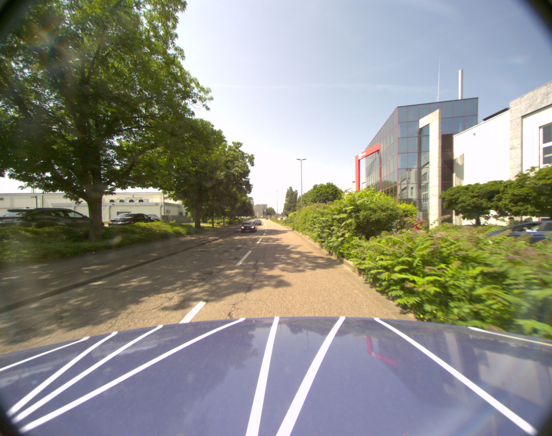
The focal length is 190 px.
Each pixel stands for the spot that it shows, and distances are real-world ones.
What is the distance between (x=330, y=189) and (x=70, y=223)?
53109mm

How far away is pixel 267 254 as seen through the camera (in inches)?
358

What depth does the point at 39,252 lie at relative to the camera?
670cm

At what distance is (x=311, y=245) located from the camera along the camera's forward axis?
11.4 meters

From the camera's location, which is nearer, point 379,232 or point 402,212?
point 379,232

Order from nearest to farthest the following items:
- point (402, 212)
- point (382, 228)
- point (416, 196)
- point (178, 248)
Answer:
point (382, 228)
point (402, 212)
point (178, 248)
point (416, 196)

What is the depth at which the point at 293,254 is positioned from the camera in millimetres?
8919

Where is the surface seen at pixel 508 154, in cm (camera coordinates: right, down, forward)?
(2463, -702, 2066)

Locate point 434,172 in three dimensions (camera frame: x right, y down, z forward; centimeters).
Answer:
(2101, -633, 2581)

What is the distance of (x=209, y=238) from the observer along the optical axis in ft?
53.3

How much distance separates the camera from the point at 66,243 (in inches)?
356

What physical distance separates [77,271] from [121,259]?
5.85ft

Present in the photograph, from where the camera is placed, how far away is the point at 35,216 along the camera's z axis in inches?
381

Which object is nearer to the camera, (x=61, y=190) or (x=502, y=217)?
(x=61, y=190)

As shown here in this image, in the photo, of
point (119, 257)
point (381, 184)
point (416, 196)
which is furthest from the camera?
point (381, 184)

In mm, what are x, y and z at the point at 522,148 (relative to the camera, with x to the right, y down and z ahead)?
(24646, -7220, 19425)

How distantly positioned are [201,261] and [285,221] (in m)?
33.6

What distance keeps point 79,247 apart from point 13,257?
1.78m

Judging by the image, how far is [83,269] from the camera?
6512 millimetres

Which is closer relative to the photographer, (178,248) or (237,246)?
(178,248)

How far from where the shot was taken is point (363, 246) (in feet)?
19.6

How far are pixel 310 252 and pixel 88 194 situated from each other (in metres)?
11.0

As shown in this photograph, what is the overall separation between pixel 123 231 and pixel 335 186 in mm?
52644
